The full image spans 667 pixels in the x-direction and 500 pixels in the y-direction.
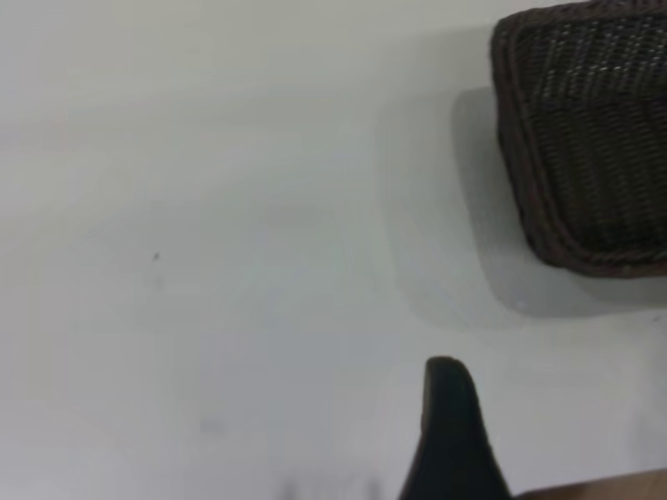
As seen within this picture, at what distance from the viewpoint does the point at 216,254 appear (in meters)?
0.48

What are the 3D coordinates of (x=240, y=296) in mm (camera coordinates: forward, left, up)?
(474, 75, -29)

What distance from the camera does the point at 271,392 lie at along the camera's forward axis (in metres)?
0.45

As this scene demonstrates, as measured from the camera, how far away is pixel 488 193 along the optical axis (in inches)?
20.09

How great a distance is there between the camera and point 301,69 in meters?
0.55

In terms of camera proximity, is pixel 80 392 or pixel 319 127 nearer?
pixel 80 392

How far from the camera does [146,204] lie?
1.635ft

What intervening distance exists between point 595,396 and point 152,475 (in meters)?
0.31

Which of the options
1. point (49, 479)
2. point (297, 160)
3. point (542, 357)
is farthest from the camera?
point (297, 160)

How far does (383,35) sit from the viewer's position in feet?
1.84

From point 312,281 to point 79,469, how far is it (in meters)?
0.20

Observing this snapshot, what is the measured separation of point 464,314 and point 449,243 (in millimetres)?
57

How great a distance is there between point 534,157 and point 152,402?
1.004ft

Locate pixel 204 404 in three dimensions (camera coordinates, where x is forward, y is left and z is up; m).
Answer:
(0.446, 0.094, -0.103)

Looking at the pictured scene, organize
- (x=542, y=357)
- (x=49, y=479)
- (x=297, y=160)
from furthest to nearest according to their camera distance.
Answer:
(x=297, y=160)
(x=542, y=357)
(x=49, y=479)

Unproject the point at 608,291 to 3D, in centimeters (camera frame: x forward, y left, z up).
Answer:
(48.4, -20.1, -2.5)

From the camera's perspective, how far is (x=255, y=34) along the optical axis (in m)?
0.56

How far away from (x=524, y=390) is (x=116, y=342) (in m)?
0.29

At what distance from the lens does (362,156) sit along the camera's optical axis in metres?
0.52

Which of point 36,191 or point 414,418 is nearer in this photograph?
point 414,418

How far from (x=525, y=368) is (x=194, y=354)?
23.8 centimetres

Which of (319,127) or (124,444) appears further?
(319,127)

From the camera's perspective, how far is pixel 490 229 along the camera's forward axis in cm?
49.9
